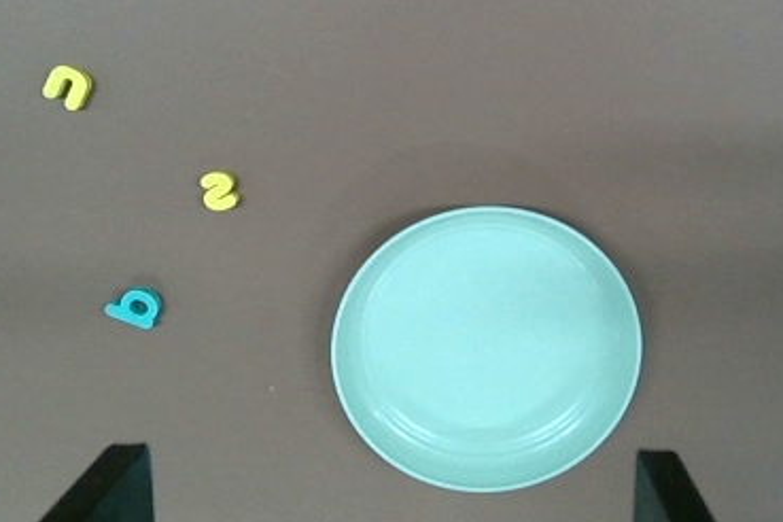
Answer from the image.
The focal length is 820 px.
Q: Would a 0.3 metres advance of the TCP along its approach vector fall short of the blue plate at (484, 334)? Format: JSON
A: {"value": true}
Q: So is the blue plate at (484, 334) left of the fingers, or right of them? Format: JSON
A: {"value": "right"}
